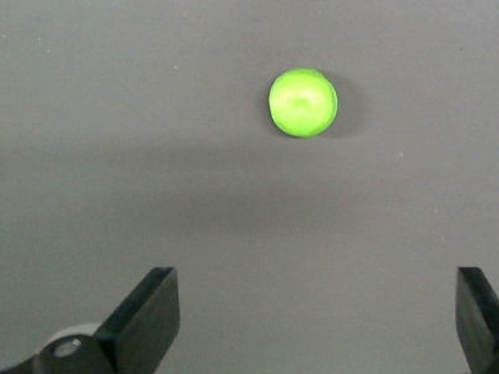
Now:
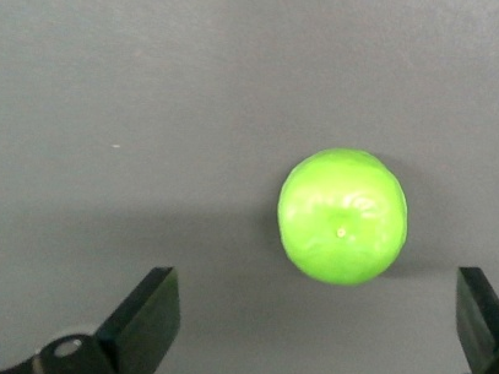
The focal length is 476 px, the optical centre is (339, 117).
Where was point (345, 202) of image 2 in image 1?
[301, 95]
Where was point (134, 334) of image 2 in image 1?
on the gripper
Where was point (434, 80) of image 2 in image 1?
[354, 29]
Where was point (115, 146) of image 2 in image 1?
[177, 67]
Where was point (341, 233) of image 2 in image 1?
[300, 110]
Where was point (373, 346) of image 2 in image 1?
[322, 174]
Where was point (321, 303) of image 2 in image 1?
[294, 151]
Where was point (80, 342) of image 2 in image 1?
on the gripper
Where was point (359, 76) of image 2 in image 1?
[312, 27]
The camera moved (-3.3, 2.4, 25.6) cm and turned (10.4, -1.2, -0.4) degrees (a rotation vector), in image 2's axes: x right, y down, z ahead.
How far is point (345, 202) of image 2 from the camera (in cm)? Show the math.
In image 1: (301, 95)
Lens distortion: small
Without the rotation = (301, 95) rotated by (-10.4, 1.2, 0.4) degrees = (311, 182)
Shift in x = 311 - 345 = -34 px
Pixels from centre = 311 - 339 = -28 px
Depth = (focal length * move right - pixels from centre * move ahead) / shift = (476 * (-3.3) - (-28) * 25.6) / (-34) = (-1570.8 - (-716.8)) / (-34) = -854 / (-34) = 25.1 cm
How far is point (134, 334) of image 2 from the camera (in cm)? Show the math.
In image 1: it moves with the camera, so can't triangulate
Depth: about 12.0 cm
